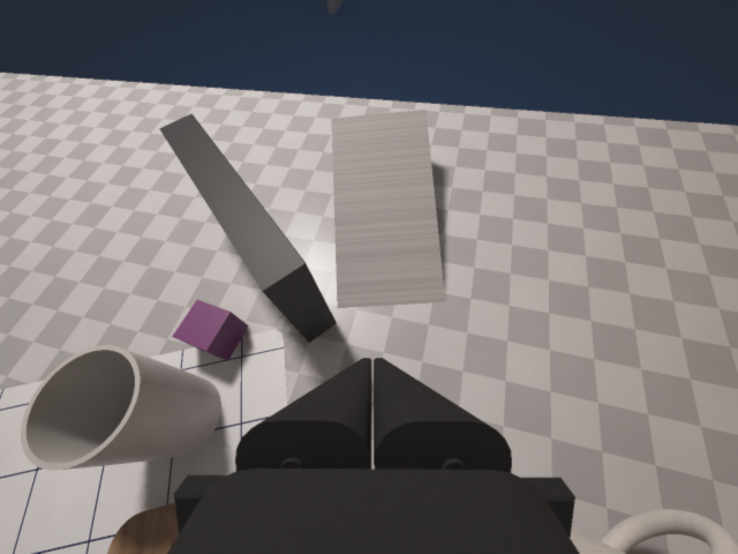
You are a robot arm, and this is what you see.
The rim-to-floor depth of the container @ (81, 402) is 8.6 centimeters.
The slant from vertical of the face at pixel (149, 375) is 0 degrees.
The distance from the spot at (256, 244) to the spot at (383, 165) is 16.1 centimeters.
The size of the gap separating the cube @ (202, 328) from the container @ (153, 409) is 1.8 centimeters.
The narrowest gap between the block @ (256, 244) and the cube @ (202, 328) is 3.4 centimeters.
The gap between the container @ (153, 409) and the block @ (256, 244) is 7.6 centimeters.
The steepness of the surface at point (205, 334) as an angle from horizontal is 0 degrees.
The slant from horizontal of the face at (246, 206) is 0 degrees.
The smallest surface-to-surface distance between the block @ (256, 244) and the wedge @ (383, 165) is 0.8 centimeters.
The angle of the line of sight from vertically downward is 29 degrees.
